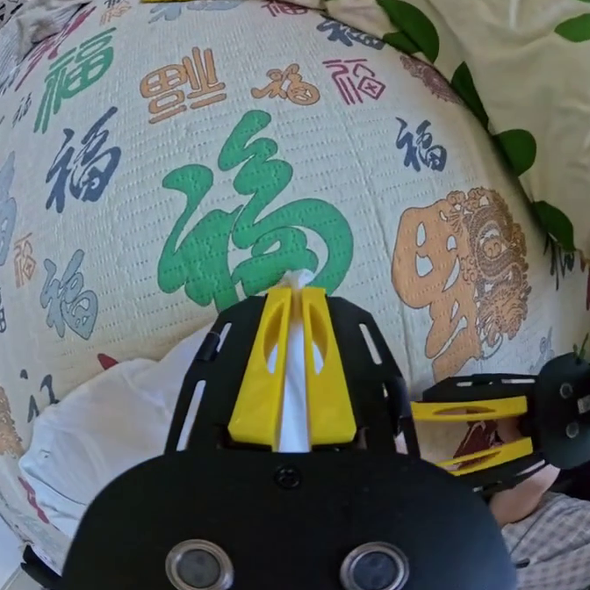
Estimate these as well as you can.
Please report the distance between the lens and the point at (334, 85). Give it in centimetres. The point at (334, 85) sits about 18.4 centimetres away.
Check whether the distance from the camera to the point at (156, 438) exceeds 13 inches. no
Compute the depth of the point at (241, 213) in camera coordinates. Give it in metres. Roughly 0.176 metres.
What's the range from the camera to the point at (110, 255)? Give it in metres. It's 0.167 metres away.
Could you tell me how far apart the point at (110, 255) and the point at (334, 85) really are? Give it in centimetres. 25.7 centimetres or so.
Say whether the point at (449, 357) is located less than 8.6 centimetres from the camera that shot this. no
